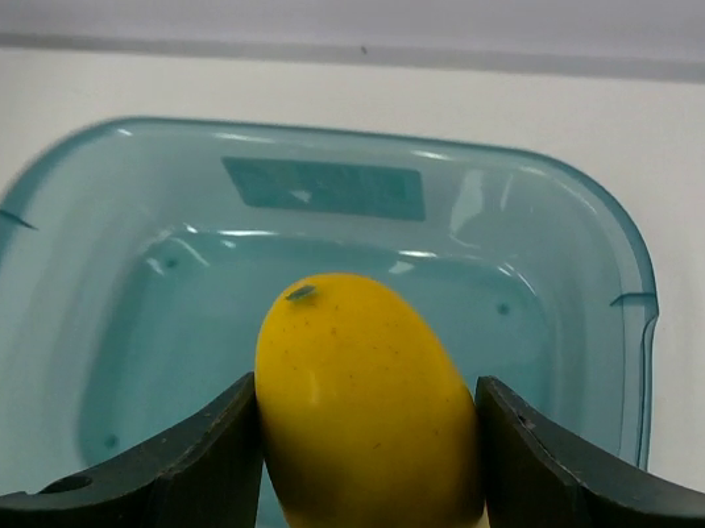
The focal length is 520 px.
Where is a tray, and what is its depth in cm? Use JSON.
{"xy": [588, 325], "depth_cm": 27.5}
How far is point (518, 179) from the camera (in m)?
0.280
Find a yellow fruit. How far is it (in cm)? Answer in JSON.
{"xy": [361, 416], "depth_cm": 10.5}
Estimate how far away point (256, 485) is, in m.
0.126
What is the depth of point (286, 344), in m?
0.113
